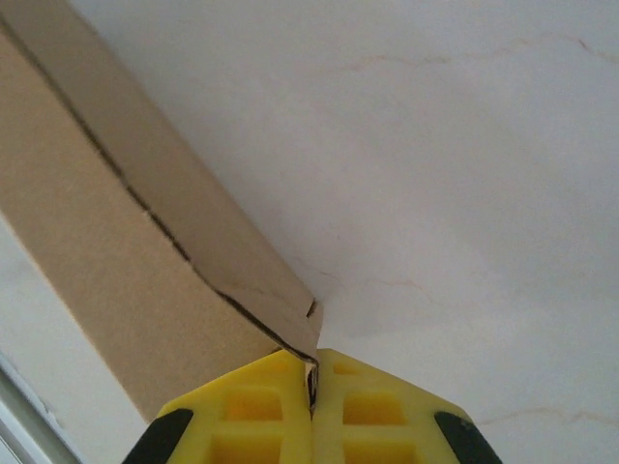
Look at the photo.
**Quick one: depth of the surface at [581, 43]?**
0.268m.

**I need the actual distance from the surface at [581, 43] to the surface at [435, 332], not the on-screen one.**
0.230m.

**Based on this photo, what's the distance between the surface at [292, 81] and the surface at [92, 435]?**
0.305m.

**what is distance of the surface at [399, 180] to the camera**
0.274m.

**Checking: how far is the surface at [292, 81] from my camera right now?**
0.287m.

